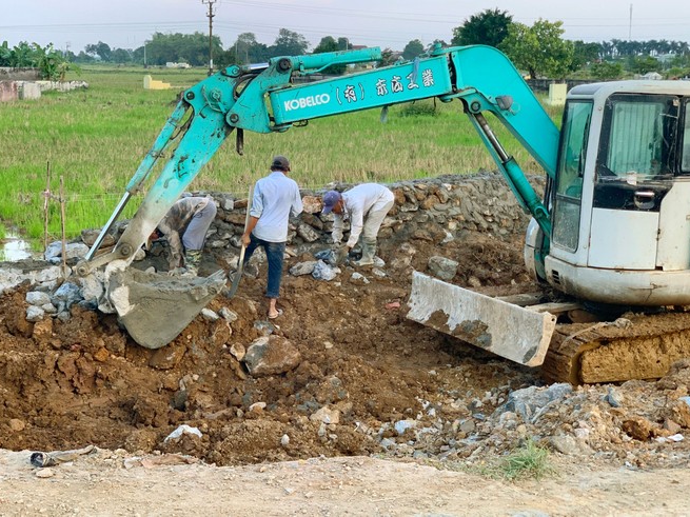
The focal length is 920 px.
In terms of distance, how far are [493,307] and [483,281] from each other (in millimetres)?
2658

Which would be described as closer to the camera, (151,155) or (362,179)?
(151,155)

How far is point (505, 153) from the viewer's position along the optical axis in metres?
8.43

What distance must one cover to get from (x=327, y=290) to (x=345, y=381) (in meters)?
2.26

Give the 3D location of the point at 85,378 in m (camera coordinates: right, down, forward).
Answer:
(-2.19, 1.01, 7.76)

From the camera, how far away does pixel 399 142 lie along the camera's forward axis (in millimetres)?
21355

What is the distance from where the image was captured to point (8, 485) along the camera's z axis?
549 cm

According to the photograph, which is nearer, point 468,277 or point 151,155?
point 151,155

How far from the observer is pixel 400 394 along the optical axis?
7.75m

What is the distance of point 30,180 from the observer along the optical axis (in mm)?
14957

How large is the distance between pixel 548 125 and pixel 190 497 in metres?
4.74

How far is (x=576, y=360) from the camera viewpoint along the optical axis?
7810mm

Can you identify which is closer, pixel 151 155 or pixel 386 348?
pixel 151 155

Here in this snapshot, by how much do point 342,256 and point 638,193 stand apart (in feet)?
13.2

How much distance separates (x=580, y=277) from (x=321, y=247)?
392 centimetres

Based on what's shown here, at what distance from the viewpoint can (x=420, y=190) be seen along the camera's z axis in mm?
12001

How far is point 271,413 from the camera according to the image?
7.29 metres

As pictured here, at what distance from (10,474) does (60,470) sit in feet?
1.01

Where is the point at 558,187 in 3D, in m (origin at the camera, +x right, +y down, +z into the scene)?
(1.90, -0.63, 8.19)

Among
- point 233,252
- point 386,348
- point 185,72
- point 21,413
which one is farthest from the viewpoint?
point 185,72

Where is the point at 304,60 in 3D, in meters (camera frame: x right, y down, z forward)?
(-0.33, -1.64, 7.62)

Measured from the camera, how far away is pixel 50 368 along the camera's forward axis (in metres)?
7.68

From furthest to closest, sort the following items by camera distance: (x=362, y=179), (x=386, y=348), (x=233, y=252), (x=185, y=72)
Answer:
(x=185, y=72) > (x=362, y=179) > (x=233, y=252) > (x=386, y=348)
